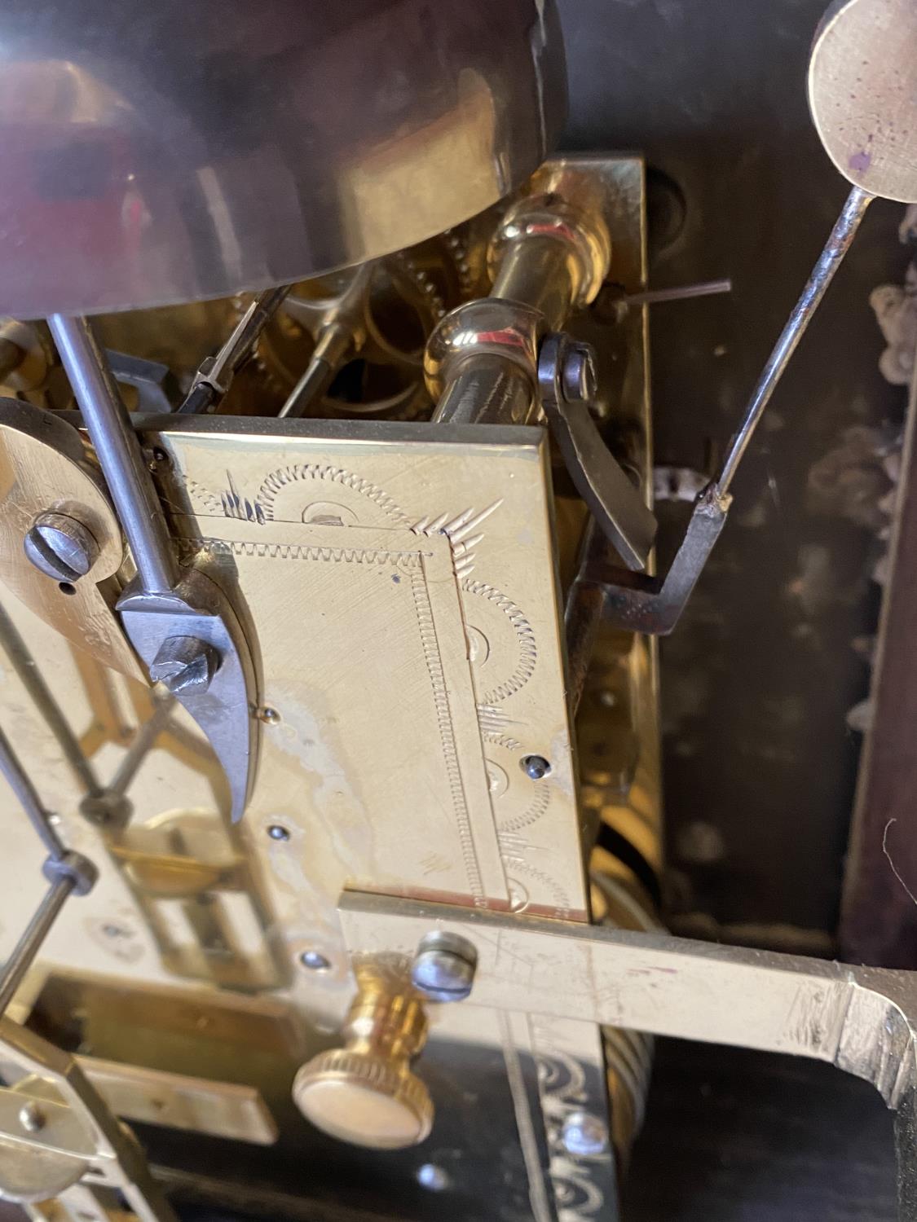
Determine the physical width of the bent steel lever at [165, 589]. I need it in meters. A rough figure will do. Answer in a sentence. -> To fit around the bent steel lever at [165, 589], the fingers should spread 0.01 meters.
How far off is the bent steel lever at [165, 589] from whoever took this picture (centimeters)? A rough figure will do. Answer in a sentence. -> The bent steel lever at [165, 589] appears at a camera distance of 20 centimeters.
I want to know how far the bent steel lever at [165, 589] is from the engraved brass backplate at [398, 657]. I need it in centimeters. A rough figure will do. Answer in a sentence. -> The segment joining the bent steel lever at [165, 589] and the engraved brass backplate at [398, 657] has a length of 3 centimeters.
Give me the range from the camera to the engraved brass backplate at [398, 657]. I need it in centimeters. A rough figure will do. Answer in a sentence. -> In camera coordinates, the engraved brass backplate at [398, 657] has a depth of 21 centimeters.
